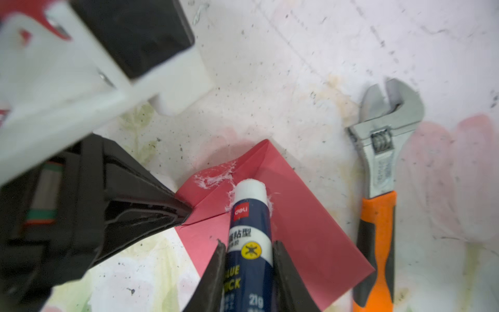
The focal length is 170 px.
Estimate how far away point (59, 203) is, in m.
0.07
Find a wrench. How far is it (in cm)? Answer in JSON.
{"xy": [390, 120], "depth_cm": 13.6}
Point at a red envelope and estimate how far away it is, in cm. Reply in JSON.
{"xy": [331, 264], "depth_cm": 12.6}
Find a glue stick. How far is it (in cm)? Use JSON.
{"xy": [248, 276], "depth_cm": 7.3}
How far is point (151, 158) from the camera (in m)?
0.16
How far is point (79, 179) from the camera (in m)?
0.08
